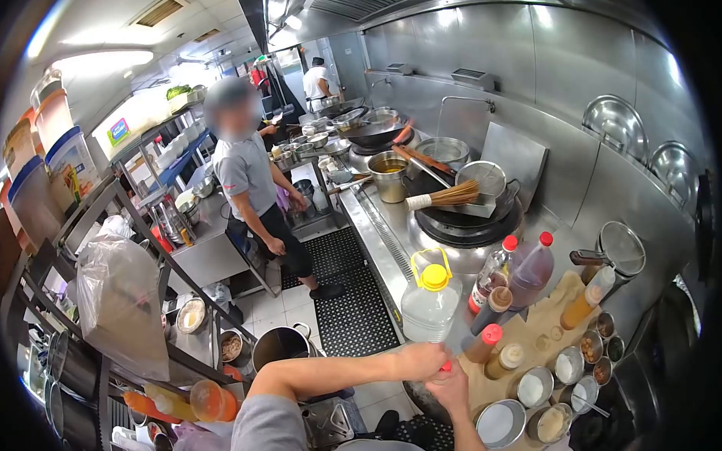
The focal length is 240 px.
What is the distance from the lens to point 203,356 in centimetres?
62.9

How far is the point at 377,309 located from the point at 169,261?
4.554 ft

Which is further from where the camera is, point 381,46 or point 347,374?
point 381,46

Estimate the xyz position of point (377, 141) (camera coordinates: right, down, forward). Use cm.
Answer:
(11.0, -55.7, 150.4)

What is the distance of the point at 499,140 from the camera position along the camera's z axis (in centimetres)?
103.5

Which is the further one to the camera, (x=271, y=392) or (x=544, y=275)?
(x=544, y=275)

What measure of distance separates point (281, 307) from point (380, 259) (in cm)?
125.7

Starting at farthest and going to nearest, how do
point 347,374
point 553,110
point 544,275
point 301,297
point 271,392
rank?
point 301,297
point 553,110
point 544,275
point 347,374
point 271,392

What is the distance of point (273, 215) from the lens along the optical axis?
1398mm

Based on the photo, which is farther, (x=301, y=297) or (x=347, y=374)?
(x=301, y=297)

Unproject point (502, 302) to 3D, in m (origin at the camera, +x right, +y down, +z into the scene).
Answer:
(0.344, 0.184, 0.480)

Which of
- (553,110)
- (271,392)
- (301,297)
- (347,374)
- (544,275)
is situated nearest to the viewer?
(271,392)

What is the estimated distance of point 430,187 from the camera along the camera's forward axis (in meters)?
1.10

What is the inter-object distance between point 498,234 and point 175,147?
2144mm

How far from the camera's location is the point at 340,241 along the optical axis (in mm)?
2144

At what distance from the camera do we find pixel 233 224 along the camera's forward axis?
141.2 cm

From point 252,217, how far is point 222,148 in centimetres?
38.9

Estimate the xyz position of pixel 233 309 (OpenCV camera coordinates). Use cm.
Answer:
(-100.4, 66.8, 160.5)

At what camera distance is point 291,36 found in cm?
191.9

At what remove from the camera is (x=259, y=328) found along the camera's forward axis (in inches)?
63.23

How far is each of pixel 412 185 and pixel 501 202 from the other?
0.38 metres

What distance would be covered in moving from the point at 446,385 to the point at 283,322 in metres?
1.56

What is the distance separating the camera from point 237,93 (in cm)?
84.0
